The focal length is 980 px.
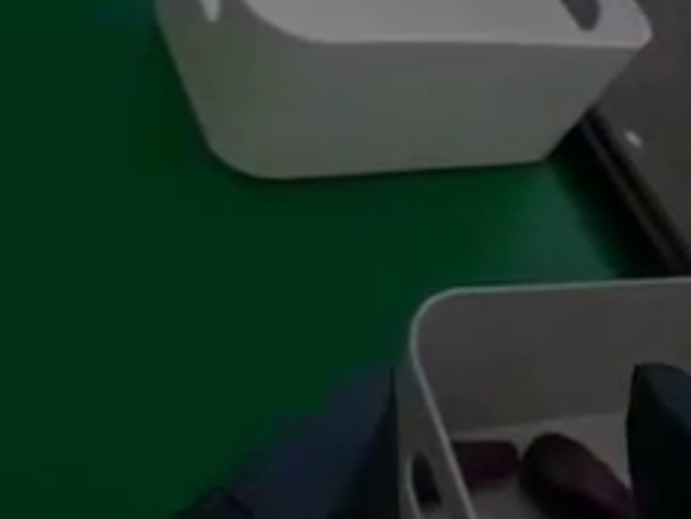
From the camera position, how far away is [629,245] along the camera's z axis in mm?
450

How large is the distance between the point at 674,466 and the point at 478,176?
36.8 centimetres

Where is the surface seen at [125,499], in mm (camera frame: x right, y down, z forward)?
(-65, 72, 302)

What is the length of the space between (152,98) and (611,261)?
0.705ft

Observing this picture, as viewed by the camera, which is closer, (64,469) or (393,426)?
(393,426)

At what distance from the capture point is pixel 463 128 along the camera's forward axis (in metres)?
0.419

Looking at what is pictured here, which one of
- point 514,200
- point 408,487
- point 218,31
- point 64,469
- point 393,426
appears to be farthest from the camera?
point 514,200

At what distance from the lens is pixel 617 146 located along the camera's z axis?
1.530 feet

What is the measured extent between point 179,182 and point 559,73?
164 millimetres

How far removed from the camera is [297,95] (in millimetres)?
363

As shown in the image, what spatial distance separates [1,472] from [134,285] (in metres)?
0.082

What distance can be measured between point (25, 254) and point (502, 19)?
267 mm

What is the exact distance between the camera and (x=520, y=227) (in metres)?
0.438

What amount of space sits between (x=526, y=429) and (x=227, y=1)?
0.189 m

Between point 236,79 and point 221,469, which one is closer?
point 221,469

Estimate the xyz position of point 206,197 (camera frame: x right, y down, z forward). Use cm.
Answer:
(-5.3, -2.4, 38.9)

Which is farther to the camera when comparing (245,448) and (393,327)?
(393,327)

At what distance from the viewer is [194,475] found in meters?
0.314

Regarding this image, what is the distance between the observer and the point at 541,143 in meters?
0.452

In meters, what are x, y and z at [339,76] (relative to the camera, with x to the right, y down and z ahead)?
(-0.001, -0.067, 0.361)

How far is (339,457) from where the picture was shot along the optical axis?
8.1 centimetres

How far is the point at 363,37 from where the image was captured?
35.0cm

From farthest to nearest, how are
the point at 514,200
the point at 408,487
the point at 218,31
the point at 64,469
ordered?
1. the point at 514,200
2. the point at 218,31
3. the point at 64,469
4. the point at 408,487
